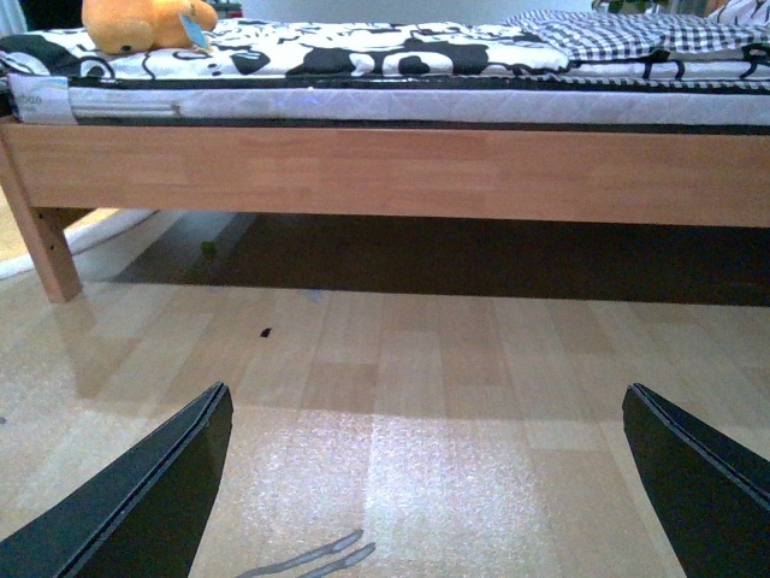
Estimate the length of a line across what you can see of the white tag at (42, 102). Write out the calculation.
Real size: about 8.5 cm
Edge pixels: (42, 76), (42, 123)
Size in pixels = 123 - 76 = 47 px
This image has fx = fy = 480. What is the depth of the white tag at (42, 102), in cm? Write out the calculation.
Depth = focal length * real size / size in pixels = 480 * 8.5 / 47 = 86.8 cm
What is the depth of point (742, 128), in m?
0.86
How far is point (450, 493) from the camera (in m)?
0.70
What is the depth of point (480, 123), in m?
0.88
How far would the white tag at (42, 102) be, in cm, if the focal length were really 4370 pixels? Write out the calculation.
Depth = focal length * real size / size in pixels = 4370 * 8.5 / 47 = 790.3 cm
